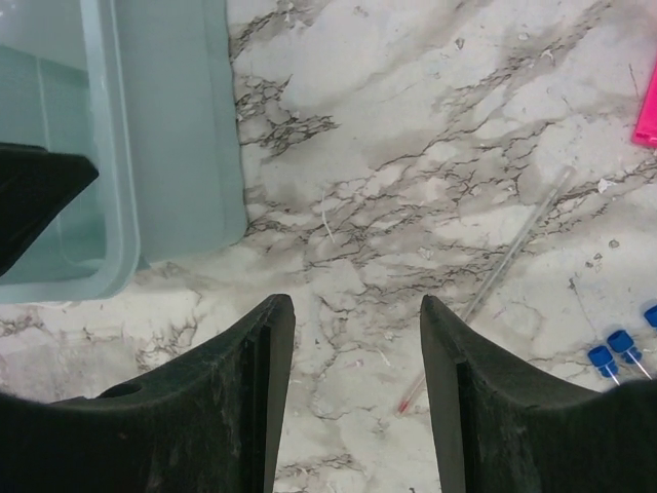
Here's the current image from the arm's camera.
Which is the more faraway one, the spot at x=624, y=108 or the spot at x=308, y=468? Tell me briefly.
The more distant is the spot at x=308, y=468.
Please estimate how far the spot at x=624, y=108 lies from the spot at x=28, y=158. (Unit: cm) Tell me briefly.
Best guess: 32.2 centimetres.
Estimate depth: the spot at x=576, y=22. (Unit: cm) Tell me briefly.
That's 26.2 centimetres.
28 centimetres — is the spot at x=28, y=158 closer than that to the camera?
Yes
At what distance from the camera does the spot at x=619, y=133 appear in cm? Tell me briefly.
Looks like 25.6 centimetres.
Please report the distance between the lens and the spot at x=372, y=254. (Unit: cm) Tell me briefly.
I'd estimate 33.3 centimetres.
